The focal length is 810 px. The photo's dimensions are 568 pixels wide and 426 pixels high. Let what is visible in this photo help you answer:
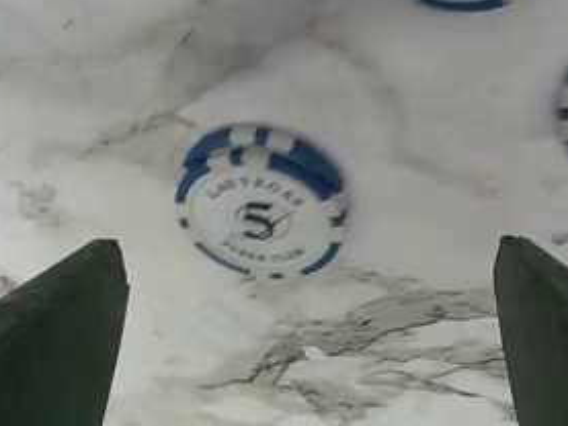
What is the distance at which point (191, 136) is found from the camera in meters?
0.184

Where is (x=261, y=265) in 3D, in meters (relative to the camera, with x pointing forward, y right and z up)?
(0.205, -0.005, -0.013)

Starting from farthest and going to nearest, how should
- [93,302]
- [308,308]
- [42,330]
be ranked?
[308,308], [93,302], [42,330]

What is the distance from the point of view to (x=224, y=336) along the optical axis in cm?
23.6

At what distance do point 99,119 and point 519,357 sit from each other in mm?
107

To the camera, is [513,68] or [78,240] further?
[78,240]

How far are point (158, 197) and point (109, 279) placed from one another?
6.1cm

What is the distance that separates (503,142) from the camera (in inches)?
6.54

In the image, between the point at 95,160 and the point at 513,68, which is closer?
the point at 513,68

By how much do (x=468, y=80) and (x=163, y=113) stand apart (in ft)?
0.224

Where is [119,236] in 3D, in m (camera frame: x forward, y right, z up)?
(0.215, -0.042, -0.006)

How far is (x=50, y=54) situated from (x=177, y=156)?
36 millimetres

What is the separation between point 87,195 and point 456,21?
4.13 inches

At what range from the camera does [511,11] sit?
14.4 centimetres

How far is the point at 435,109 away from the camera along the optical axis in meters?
0.164

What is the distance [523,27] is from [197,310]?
0.410ft

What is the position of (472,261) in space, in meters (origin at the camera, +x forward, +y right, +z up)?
(0.193, 0.046, -0.011)

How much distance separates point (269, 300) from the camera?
0.721 feet

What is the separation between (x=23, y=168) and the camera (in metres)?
0.204

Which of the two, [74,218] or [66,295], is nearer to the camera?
[66,295]

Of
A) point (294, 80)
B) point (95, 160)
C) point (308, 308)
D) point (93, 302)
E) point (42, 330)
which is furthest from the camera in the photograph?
point (308, 308)

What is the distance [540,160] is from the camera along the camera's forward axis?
0.548ft

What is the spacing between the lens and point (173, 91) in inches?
6.92
